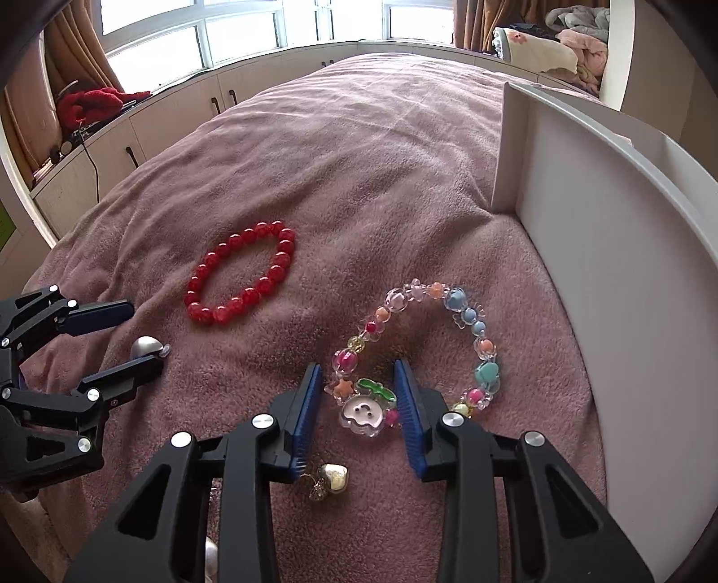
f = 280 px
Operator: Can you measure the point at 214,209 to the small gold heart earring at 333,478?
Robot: Between the point at 214,209 and the small gold heart earring at 333,478, the distance is 19 cm.
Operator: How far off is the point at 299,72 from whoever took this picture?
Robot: The photo places the point at 299,72 at a depth of 94 cm.
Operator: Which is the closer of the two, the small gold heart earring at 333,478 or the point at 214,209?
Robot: Of the small gold heart earring at 333,478 and the point at 214,209, the lower depth value goes to the small gold heart earring at 333,478.
